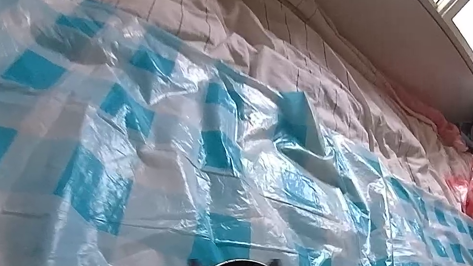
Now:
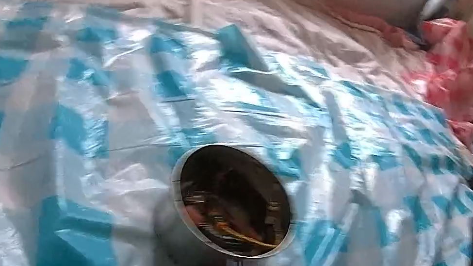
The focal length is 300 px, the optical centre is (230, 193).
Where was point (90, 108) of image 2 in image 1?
[116, 158]
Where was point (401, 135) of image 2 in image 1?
[434, 250]
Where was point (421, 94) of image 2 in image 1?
[461, 202]
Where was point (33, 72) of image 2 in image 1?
[66, 88]
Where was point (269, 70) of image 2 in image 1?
[324, 155]
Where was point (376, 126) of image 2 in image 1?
[414, 239]
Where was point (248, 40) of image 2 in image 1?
[313, 113]
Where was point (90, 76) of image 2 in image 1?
[126, 115]
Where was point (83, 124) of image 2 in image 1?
[101, 178]
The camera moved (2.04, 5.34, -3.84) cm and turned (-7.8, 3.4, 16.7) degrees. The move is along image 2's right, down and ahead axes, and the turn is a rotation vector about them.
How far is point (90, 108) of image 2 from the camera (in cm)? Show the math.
In image 1: (116, 158)
Lens distortion: too large to triangulate
Depth by eye ≈ 25.6 cm
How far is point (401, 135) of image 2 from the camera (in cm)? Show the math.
In image 1: (434, 250)
Lens distortion: too large to triangulate
Depth by eye ≈ 57.0 cm
